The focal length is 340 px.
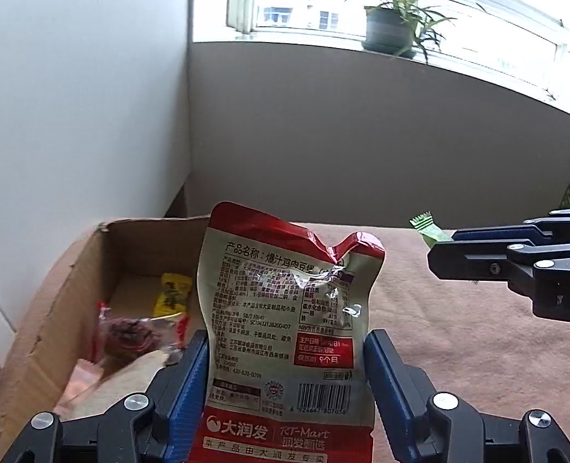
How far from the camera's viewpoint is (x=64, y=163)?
294mm

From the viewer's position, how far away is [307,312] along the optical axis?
0.369 ft

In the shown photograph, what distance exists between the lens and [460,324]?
0.275 meters

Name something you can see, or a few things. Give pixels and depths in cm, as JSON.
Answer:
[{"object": "potted plant", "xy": [393, 24], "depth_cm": 63.7}, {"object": "pinkish blanket", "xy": [461, 379], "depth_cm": 22.9}, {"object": "red-and-white snack pouch", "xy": [289, 341], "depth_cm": 10.8}, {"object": "open cardboard box", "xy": [41, 324], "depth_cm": 17.4}]

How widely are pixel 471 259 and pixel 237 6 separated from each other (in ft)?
4.520

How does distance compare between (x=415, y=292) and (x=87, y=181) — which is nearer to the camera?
(x=415, y=292)

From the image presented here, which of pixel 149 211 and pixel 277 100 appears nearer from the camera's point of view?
pixel 149 211

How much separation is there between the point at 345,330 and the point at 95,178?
37.2 centimetres

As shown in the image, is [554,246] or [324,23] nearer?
[554,246]

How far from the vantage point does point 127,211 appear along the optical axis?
468 mm

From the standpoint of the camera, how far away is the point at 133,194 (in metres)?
0.481

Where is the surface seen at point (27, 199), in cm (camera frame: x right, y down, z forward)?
(-23.4, -3.2, 23.9)

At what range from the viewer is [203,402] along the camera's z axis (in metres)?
0.095

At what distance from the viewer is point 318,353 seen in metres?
0.106

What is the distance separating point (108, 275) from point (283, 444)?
9.37 inches

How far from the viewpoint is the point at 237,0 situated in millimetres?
1107

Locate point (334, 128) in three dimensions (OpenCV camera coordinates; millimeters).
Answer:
(110, -231, 722)

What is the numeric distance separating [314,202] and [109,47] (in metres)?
0.594
